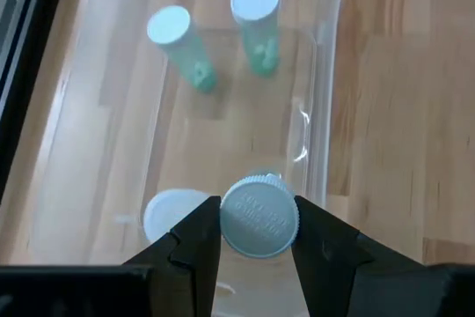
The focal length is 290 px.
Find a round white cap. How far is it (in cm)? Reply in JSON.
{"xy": [259, 206], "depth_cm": 9.0}
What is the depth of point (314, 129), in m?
0.197
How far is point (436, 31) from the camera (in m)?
0.193
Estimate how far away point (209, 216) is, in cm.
8.6
